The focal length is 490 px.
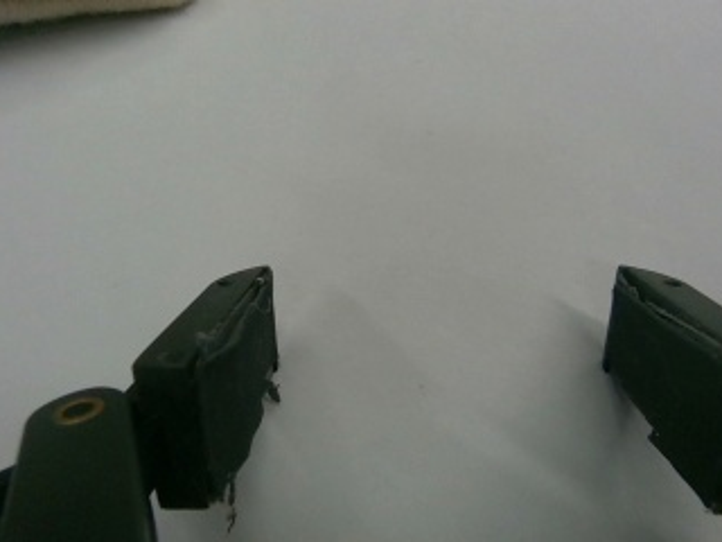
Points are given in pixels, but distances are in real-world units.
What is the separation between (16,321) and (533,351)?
12.0 centimetres

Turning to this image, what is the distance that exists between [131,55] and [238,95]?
0.04 meters

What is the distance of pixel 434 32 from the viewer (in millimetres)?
162

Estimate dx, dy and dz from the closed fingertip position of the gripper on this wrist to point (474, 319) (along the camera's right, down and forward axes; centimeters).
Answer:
(0.9, 0.5, 0.2)

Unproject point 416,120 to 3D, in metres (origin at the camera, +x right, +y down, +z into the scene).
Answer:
(0.017, -0.044, 0.144)

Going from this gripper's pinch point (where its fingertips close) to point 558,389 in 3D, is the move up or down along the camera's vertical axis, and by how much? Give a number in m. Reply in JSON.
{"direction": "down", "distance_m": 0.019}

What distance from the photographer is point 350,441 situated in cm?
10.2

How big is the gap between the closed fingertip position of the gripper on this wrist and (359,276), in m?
0.02

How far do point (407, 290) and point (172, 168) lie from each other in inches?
2.95

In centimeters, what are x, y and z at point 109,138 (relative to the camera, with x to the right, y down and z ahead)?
(-7.2, -3.8, 14.8)

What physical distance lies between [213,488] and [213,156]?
0.324 feet

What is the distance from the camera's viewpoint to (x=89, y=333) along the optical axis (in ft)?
0.39

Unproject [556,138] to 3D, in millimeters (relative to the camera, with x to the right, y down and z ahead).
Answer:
(56, -38, 137)

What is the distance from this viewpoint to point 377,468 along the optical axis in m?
0.10

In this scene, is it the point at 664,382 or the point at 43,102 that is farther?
the point at 43,102

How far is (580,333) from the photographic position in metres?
0.11

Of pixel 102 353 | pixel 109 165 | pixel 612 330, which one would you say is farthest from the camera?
pixel 109 165

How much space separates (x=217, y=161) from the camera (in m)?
0.14

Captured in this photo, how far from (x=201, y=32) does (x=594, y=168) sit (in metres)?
0.13

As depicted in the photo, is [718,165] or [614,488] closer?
[614,488]

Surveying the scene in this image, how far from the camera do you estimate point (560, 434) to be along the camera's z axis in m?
0.10

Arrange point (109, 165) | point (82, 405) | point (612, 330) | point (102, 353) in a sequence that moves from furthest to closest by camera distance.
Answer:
point (109, 165), point (102, 353), point (612, 330), point (82, 405)

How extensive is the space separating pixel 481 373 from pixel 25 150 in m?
0.14

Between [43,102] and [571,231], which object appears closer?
[571,231]

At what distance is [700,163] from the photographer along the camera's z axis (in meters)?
0.13

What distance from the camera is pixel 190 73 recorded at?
15.9 cm

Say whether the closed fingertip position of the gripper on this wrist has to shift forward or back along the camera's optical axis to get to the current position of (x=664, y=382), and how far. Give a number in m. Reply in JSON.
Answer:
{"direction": "back", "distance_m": 0.040}
